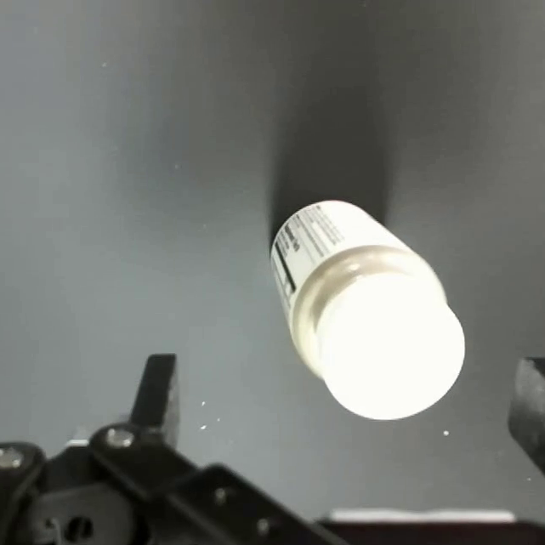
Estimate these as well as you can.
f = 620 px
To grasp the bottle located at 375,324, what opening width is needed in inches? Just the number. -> 1.9
